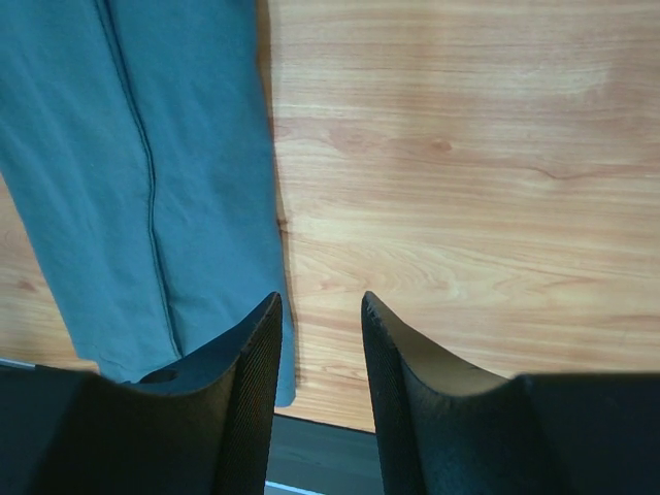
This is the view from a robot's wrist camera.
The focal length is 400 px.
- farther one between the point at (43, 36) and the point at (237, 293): The point at (237, 293)
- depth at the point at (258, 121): 216 mm
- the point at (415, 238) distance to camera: 236 mm
